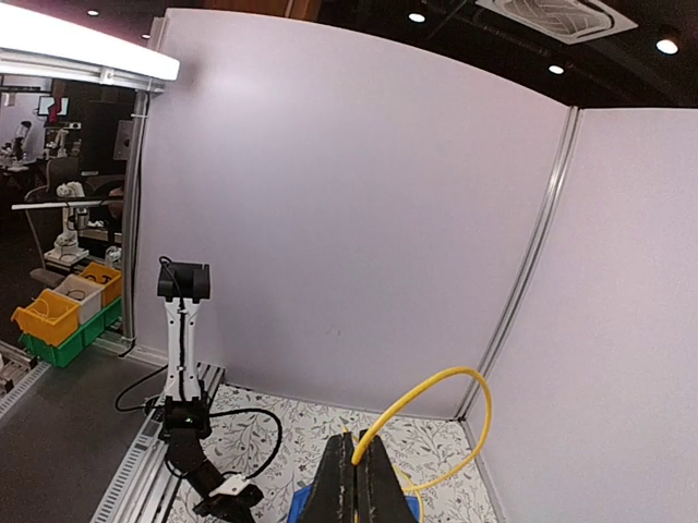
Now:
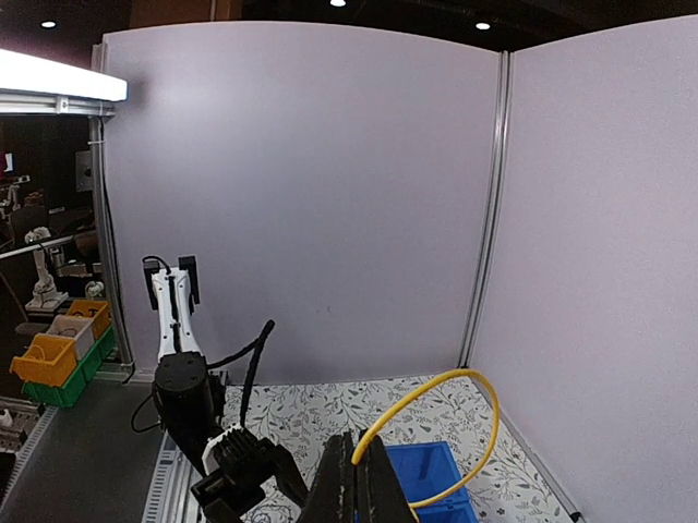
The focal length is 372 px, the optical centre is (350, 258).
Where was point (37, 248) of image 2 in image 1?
[64, 206]
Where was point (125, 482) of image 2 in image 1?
[96, 456]
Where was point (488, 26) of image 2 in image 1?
[561, 71]
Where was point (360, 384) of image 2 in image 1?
[353, 413]
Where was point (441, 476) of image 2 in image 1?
out of view
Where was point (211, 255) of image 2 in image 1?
[229, 253]
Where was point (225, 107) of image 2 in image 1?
[274, 107]
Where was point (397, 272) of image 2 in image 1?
[416, 311]
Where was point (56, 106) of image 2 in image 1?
[100, 76]
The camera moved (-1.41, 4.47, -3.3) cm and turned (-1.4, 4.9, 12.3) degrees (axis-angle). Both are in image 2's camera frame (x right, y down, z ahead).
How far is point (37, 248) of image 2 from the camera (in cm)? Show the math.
In image 1: (64, 206)
Lens distortion: too large to triangulate
Depth ≈ 77.6 cm
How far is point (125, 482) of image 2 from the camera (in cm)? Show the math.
In image 1: (96, 456)
Lens distortion: too large to triangulate
Depth ≈ 58.0 cm
